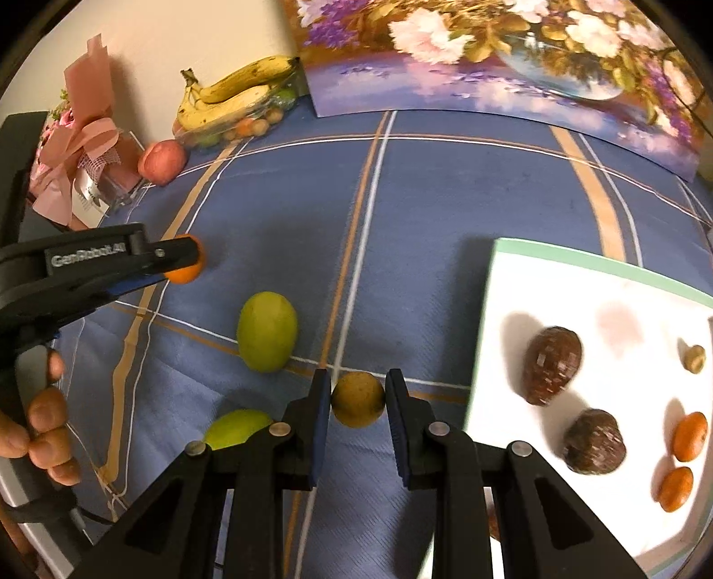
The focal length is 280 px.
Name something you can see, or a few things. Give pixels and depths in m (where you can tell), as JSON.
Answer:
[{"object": "white tray", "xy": [604, 312]}, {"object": "small yellow-brown fruit", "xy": [358, 399], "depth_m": 0.110}]

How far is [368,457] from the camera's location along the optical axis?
137 millimetres

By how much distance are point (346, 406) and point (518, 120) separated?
0.338 m

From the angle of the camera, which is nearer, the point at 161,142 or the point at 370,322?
the point at 370,322

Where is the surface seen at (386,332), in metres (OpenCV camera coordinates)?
(0.019, 0.026, 0.167)

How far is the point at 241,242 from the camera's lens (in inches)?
9.07

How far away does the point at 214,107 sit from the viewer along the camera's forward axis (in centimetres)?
28.9

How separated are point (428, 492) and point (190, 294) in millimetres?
245

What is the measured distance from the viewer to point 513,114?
235 millimetres

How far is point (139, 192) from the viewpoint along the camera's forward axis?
0.387 m

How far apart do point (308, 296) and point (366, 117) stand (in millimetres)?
234

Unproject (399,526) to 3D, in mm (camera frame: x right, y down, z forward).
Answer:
(25, 134, 113)

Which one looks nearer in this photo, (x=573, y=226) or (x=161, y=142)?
(x=573, y=226)

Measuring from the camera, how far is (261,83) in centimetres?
27.9

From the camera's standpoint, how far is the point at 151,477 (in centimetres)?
15.0

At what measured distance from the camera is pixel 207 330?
20.0 centimetres

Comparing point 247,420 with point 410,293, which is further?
point 410,293

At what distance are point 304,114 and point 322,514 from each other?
1.422ft
